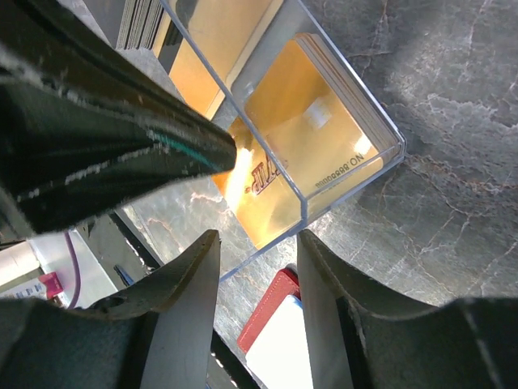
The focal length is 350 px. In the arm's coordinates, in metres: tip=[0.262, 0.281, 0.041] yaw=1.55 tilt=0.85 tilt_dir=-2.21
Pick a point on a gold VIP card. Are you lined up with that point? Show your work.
Gold VIP card: at (307, 113)
Going straight down, the gripper lands at: (277, 225)
Error right in the image: about 0.010 m
Error up in the image: about 0.051 m
Image right, in the arm's axes = (cos(yaw), sin(yaw)) = (cos(1.55), sin(1.55)) = (0.021, 1.000)
Image up, in the arm's axes = (-sin(yaw), cos(yaw)) = (-1.000, 0.021)
Move = error right * image right + error up * image up = 0.010 * (0.021, 1.000) + 0.051 * (-1.000, 0.021) = (-0.051, 0.011) m
New position = tip + move = (0.262, 0.281) + (-0.051, 0.011) = (0.211, 0.292) m
Distance to move = sqrt((-0.051)^2 + 0.011^2) = 0.052 m
Lined up (within 0.02 m)? 0.052 >= 0.02, so no
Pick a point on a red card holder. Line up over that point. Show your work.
Red card holder: at (283, 287)
Going straight down, the gripper lands at: (277, 225)
Error right in the image: about -0.012 m
Error up in the image: about -0.053 m
Image right, in the arm's axes = (cos(yaw), sin(yaw)) = (cos(1.55), sin(1.55)) = (0.021, 1.000)
Image up, in the arm's axes = (-sin(yaw), cos(yaw)) = (-1.000, 0.021)
Move = error right * image right + error up * image up = -0.012 * (0.021, 1.000) + (-0.053) * (-1.000, 0.021) = (0.053, -0.013) m
New position = tip + move = (0.262, 0.281) + (0.053, -0.013) = (0.315, 0.268) m
Distance to move = sqrt(0.053^2 + (-0.013)^2) = 0.055 m
Already lined up (within 0.02 m)? 0.055 >= 0.02, so no
